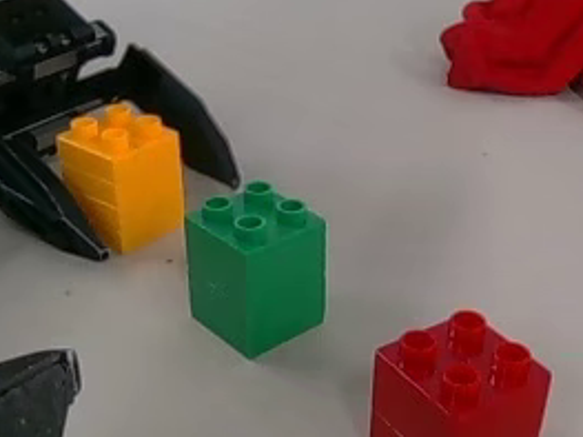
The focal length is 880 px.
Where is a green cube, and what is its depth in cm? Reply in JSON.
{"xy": [256, 245], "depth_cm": 25.1}
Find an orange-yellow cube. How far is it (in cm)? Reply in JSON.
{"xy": [118, 156], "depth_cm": 29.5}
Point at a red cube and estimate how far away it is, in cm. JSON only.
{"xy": [457, 391], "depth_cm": 19.2}
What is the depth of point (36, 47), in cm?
31.7
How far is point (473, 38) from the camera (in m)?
0.463
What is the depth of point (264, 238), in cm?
25.2
